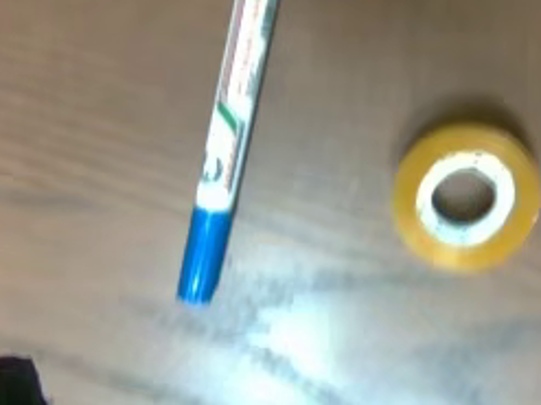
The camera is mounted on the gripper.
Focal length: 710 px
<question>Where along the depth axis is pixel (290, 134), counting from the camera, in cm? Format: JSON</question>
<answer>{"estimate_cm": 28.8}</answer>
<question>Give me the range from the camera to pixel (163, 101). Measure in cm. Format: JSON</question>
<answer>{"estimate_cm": 29.4}</answer>
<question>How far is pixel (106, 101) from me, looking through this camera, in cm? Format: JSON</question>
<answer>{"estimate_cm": 29.8}</answer>
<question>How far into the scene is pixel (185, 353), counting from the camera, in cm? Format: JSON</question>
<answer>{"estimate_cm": 30.9}</answer>
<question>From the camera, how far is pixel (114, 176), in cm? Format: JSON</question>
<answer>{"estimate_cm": 30.2}</answer>
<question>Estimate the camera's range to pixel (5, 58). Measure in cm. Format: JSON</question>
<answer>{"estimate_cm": 30.2}</answer>
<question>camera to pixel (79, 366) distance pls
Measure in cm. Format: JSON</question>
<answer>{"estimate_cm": 31.7}</answer>
